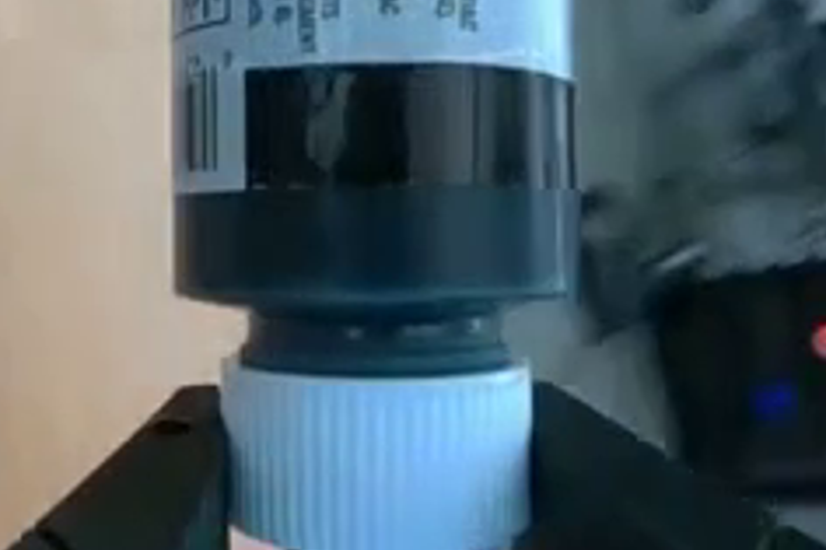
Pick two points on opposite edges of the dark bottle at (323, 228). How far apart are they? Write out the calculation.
Physical size ≈ 3.3 cm
Edge pixels: (176, 231), (579, 224)
Size in pixels = sqrt((579 - 176)^2 + (231 - 224)^2) = 403 px
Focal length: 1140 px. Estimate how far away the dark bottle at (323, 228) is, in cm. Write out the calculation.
Depth = focal length * physical size / size in pixels = 1140 * 3.3 / 403 = 9.3 cm
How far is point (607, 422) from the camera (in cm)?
9.4
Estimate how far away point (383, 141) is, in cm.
8.6
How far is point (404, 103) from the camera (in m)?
0.086
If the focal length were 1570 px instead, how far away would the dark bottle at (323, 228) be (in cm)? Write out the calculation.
Depth = focal length * physical size / size in pixels = 1570 * 3.3 / 403 = 12.9 cm
